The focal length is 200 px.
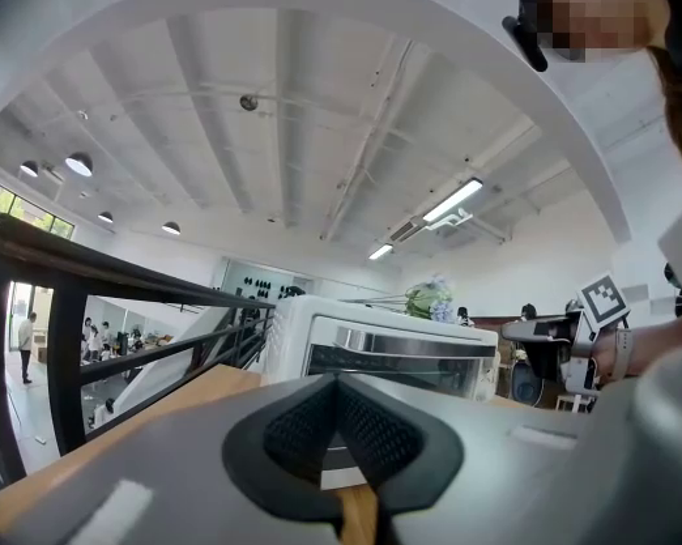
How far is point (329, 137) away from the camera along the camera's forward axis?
2.830 metres

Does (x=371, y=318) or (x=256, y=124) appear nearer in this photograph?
(x=371, y=318)

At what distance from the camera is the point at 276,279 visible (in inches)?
234.34

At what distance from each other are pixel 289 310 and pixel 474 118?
10.076 ft

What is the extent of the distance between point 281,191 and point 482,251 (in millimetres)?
4581

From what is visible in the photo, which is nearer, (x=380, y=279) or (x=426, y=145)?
(x=426, y=145)

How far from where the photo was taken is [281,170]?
142.72 inches

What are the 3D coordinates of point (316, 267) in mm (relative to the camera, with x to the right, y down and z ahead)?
(-761, -168, 6154)

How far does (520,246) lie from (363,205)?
3256 mm

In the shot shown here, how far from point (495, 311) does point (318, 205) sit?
4563 mm

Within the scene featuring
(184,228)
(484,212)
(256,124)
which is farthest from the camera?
(184,228)

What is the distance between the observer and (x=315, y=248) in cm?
622.3

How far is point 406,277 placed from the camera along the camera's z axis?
20.539 ft

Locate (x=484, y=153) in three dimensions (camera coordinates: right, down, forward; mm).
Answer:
(2002, -1679, 2194)

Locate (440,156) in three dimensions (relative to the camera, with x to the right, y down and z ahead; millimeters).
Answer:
(1476, -1727, 2520)

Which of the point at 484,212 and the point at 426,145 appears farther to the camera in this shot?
the point at 484,212

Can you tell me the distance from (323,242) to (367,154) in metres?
3.751

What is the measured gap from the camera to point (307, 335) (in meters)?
0.202

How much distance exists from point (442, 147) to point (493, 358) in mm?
3111

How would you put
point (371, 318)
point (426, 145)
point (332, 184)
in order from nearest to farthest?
point (371, 318) < point (426, 145) < point (332, 184)

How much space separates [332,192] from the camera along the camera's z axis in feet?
13.967

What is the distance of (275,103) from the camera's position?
85.53 inches

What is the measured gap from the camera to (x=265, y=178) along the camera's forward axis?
4.241m
